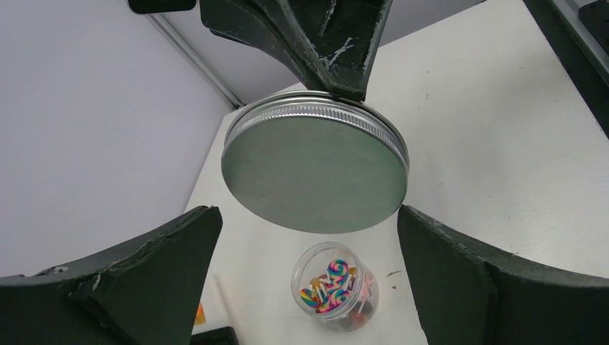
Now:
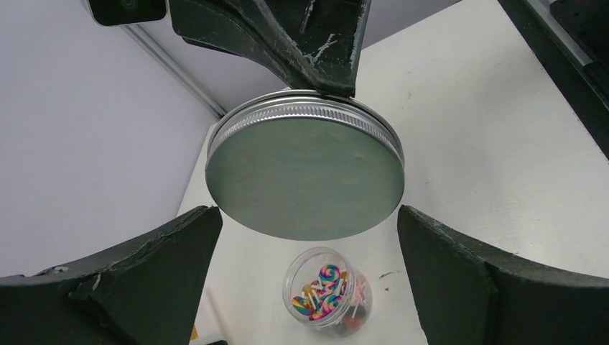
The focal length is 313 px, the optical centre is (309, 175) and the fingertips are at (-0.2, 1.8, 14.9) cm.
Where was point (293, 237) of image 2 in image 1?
[302, 229]
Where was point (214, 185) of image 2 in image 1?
[228, 174]
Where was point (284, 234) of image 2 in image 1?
[293, 226]
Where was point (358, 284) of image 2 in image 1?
[366, 281]
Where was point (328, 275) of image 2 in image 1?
[337, 270]
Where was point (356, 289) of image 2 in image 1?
[364, 285]
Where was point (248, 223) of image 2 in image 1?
[259, 212]
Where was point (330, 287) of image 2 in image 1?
[338, 281]
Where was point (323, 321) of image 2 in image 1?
[330, 314]
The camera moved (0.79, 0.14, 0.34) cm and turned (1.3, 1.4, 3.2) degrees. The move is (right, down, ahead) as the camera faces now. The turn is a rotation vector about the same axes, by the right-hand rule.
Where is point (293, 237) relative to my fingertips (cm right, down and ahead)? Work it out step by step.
Same point in image 1: (302, 229)
Lens distortion: small
Corrected for the turn = (302, 229) rotated by (-1.3, -1.4, -3.2) degrees = (298, 237)
Parallax in x = 298 - 293 = 5 px, too small to triangulate
Depth by eye ≈ 16.1 cm
Right of the camera = (x - centre x) × depth / focal length = (293 - 309) × 16.1 / 313 = -0.8 cm
Down from the camera = (y - centre y) × depth / focal length = (237 - 175) × 16.1 / 313 = 3.2 cm
Offset = (right, down, depth) - fingertips = (-0.8, 3.2, 16.1) - (-0.2, 1.8, 14.9) = (-0.6, 1.4, 1.2) cm
Between the fingers? maybe
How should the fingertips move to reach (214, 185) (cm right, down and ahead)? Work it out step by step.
Same point in image 1: (228, 174)
Lens distortion: small
Corrected for the turn = (228, 174) rotated by (-1.3, -1.4, -3.2) degrees = (220, 186)
Parallax in x = 220 - 214 = 6 px, too small to triangulate
Depth by eye ≈ 13.2 cm
Right of the camera = (x - centre x) × depth / focal length = (214 - 309) × 13.2 / 313 = -4.0 cm
Down from the camera = (y - centre y) × depth / focal length = (185 - 175) × 13.2 / 313 = 0.4 cm
Offset = (right, down, depth) - fingertips = (-4.0, 0.4, 13.2) - (-0.2, 1.8, 14.9) = (-3.8, -1.4, -1.7) cm
Between the fingers? no
